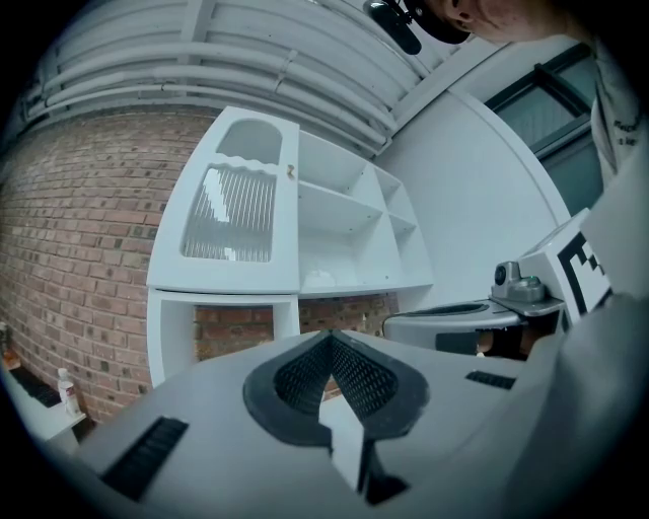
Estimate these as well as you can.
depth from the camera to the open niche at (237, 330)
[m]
0.462 m
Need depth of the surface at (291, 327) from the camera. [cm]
30.1 cm
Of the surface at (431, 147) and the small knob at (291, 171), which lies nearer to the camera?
the small knob at (291, 171)
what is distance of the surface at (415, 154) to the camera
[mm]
1003 mm
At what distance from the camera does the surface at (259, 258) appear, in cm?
29.3 cm
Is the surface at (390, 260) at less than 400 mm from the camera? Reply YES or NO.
NO
